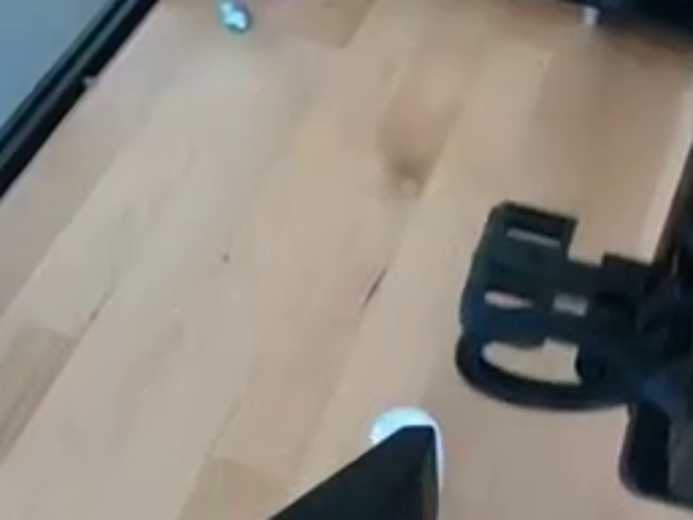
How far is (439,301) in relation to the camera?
20.21 inches

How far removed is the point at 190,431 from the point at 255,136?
8.18 inches

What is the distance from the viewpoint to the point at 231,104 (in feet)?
2.030

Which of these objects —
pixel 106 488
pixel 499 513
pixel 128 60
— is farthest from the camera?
pixel 128 60

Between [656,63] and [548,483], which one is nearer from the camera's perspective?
[548,483]

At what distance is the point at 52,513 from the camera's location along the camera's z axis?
466 millimetres

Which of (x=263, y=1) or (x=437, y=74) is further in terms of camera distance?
(x=263, y=1)

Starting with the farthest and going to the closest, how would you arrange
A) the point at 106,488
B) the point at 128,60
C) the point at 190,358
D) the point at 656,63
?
1. the point at 128,60
2. the point at 656,63
3. the point at 190,358
4. the point at 106,488

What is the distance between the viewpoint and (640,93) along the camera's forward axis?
0.598 meters

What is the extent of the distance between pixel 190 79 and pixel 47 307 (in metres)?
0.188

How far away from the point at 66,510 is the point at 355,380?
154 millimetres

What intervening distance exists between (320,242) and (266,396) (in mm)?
105

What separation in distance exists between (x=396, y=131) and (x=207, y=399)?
0.217 m

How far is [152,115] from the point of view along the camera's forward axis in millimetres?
619

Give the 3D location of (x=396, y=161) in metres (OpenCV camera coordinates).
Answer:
(0.035, -0.064, 0.579)

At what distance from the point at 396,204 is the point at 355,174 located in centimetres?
3.6

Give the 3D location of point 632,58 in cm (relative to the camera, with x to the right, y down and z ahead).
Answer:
(20.7, -14.8, 61.8)

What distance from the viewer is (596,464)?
1.458ft

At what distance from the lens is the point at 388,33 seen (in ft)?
2.132

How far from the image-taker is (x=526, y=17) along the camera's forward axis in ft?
2.133

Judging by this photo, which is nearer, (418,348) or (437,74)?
(418,348)

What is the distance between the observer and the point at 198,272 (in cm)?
54.2

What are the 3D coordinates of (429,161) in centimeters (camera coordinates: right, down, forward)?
(5.5, -6.4, 57.7)
